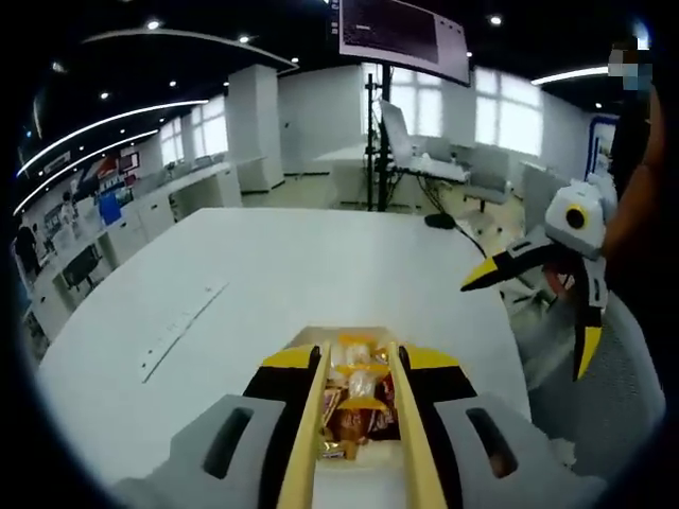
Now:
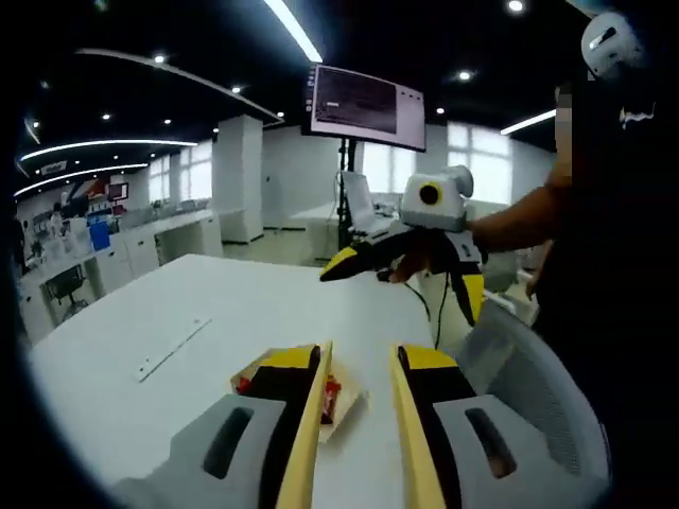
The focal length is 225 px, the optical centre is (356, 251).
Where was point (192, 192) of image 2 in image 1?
[207, 148]
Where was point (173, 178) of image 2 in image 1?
[186, 138]
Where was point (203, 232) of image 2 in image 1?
[220, 185]
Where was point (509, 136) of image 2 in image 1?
[540, 87]
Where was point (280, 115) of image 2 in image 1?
[295, 60]
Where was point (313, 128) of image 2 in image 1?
[342, 52]
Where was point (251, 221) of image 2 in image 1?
[271, 168]
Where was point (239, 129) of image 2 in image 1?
[251, 79]
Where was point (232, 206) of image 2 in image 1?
[250, 155]
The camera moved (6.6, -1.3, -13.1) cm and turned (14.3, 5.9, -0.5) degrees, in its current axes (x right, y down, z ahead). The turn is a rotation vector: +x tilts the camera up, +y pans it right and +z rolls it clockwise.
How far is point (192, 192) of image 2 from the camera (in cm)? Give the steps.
In image 1: (207, 148)
Lens distortion: too large to triangulate
Estimated depth ~ 436.4 cm
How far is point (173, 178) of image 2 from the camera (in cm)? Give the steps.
In image 1: (186, 138)
Lens distortion: too large to triangulate
Estimated depth ~ 432.7 cm
